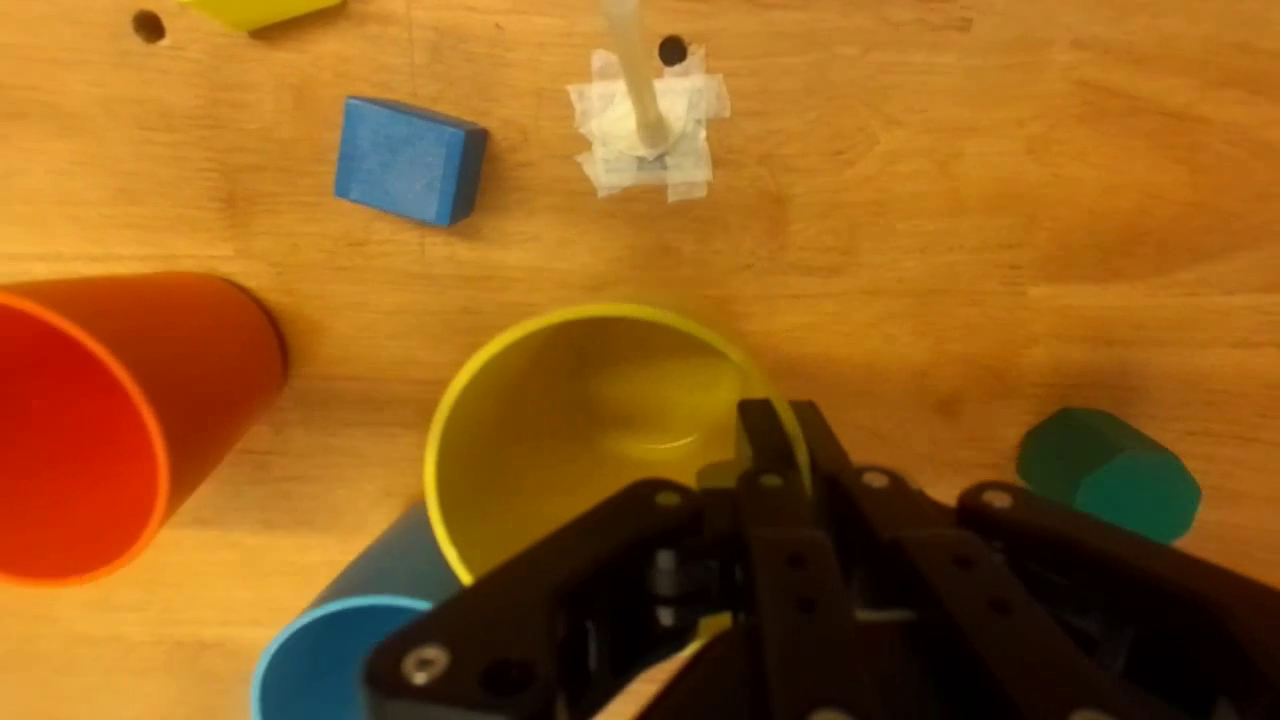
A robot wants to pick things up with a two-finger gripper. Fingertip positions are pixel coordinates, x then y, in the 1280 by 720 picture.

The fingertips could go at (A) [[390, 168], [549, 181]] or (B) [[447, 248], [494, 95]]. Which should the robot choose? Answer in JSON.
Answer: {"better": "B", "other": "finger_hits_object"}

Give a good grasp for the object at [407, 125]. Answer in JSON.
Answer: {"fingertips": [[331, 134], [512, 184]]}

